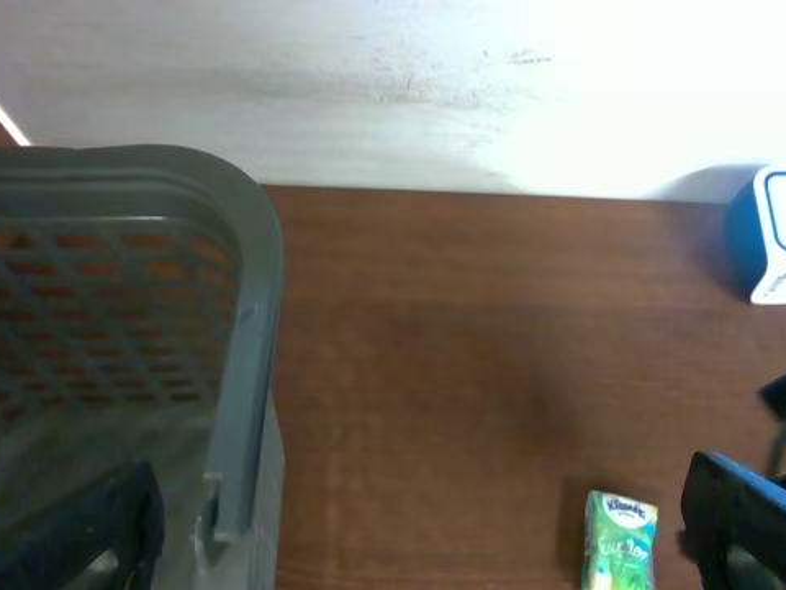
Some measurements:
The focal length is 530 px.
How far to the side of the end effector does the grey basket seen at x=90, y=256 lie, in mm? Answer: 177 mm left or so.
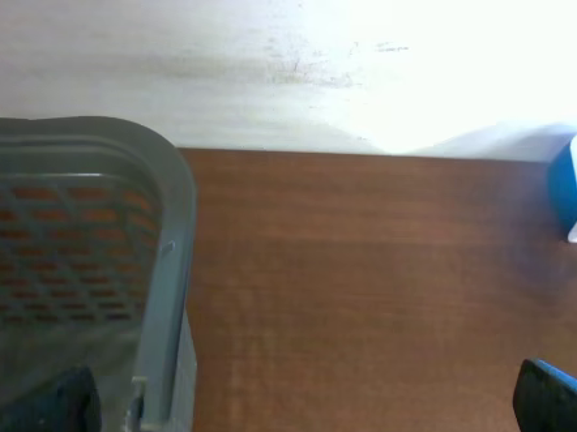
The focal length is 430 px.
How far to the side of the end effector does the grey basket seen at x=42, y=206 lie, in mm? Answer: 178 mm left or so.
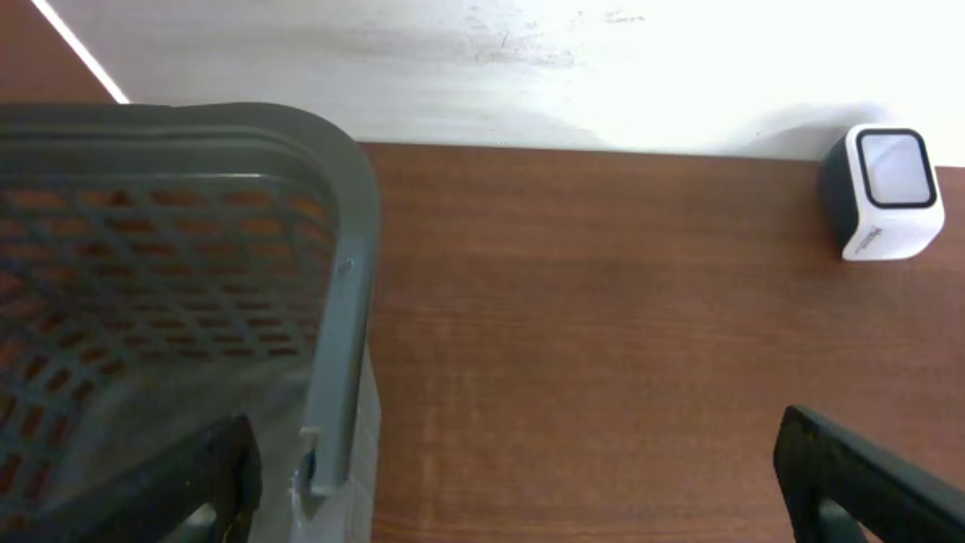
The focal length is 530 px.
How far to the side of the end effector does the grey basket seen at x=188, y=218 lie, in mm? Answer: 181 mm left or so.
